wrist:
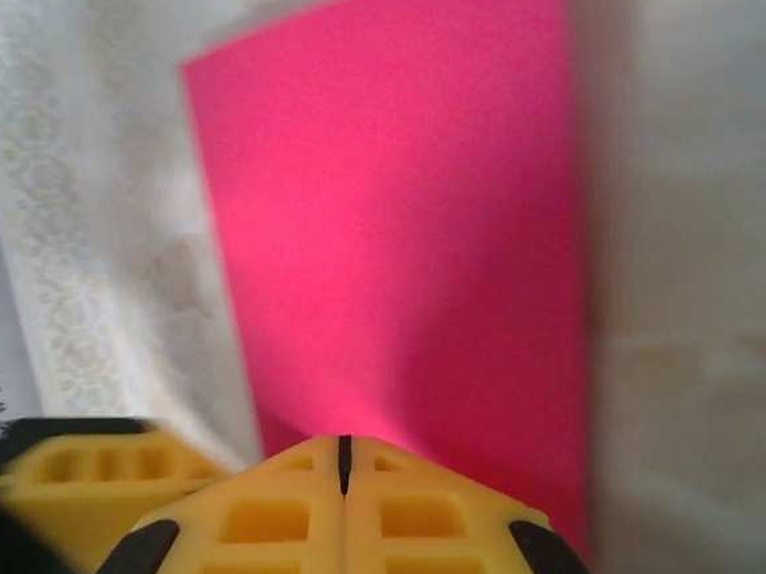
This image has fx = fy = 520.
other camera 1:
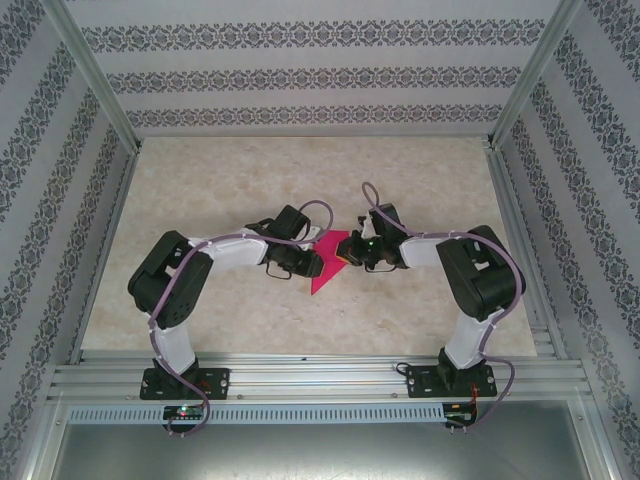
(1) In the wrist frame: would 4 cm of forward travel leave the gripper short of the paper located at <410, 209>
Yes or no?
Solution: no
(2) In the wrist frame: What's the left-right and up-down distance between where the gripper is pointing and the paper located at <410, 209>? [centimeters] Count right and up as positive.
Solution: (1.2, 3.9)
